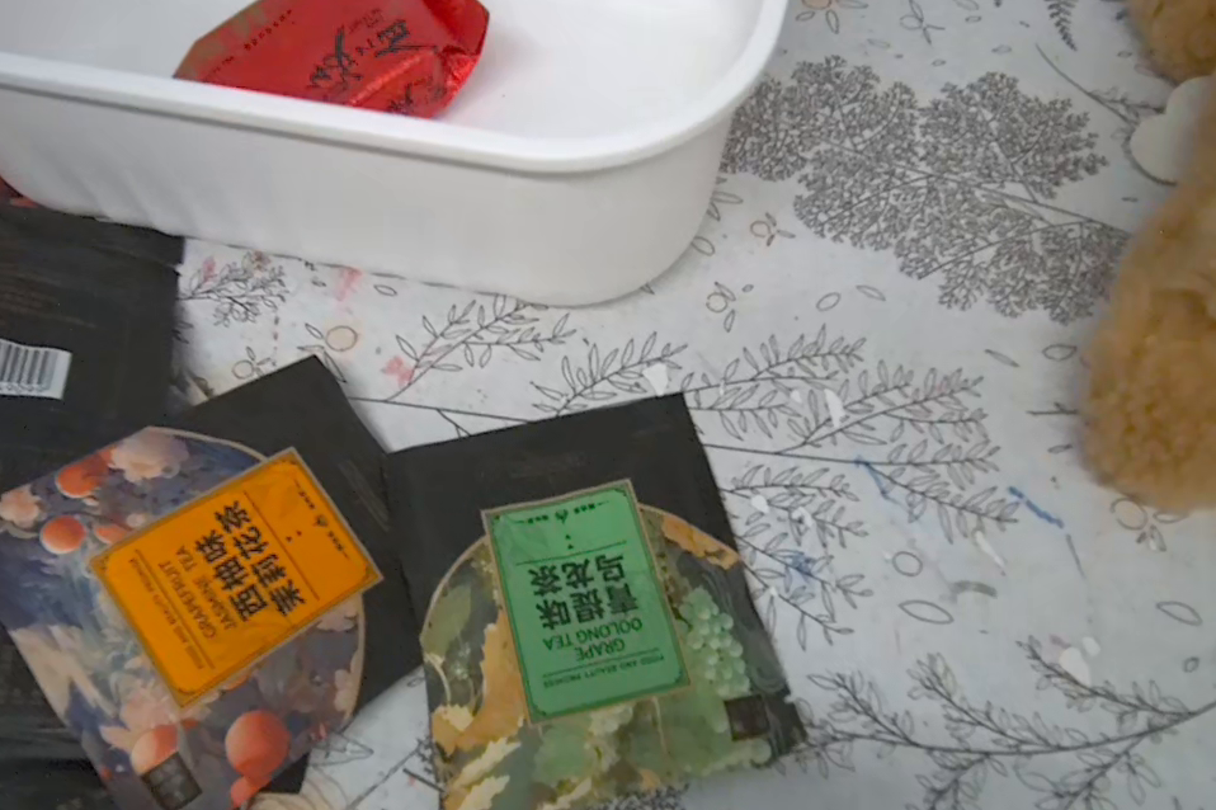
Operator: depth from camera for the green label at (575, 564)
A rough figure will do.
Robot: 8 in
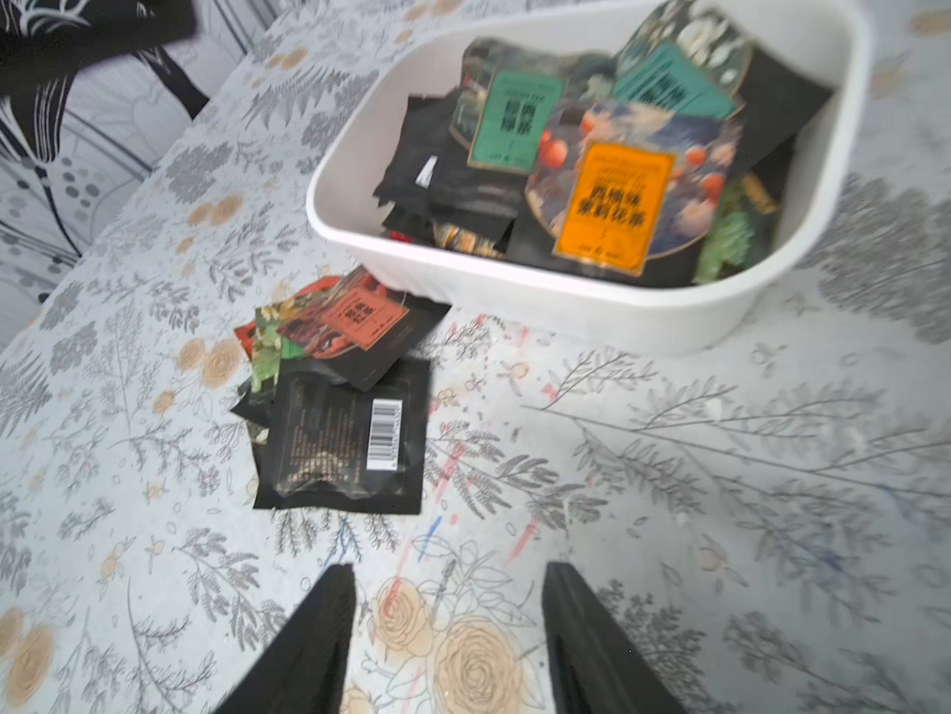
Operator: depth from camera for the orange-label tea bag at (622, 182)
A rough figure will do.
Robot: 7 in
